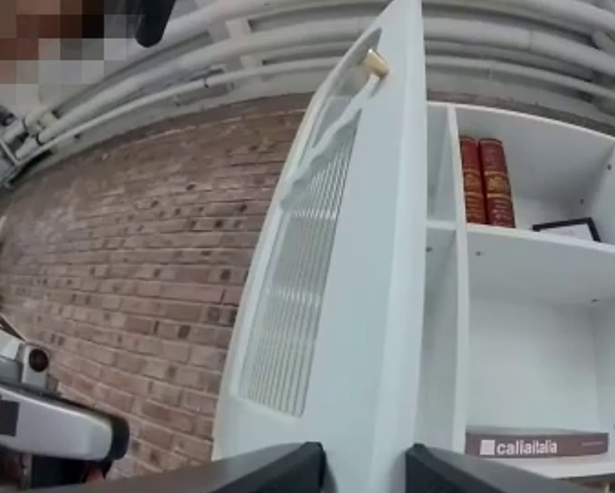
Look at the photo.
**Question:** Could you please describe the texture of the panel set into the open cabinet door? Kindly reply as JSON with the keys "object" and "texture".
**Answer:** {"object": "cabinet door panel", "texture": "ribbed, with parallel lines running lengthwise"}

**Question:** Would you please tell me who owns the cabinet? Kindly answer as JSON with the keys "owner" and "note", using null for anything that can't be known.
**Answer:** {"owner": null, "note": "I'm sorry, but the photo does not show who owns the cabinet."}

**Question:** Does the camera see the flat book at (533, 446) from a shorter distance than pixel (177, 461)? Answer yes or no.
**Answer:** yes

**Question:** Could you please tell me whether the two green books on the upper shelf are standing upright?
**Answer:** They are standing upright, but the two books are red rather than green.

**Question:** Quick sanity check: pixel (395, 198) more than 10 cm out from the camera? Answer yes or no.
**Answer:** yes

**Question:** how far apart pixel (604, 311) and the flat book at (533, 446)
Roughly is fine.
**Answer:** 38 cm

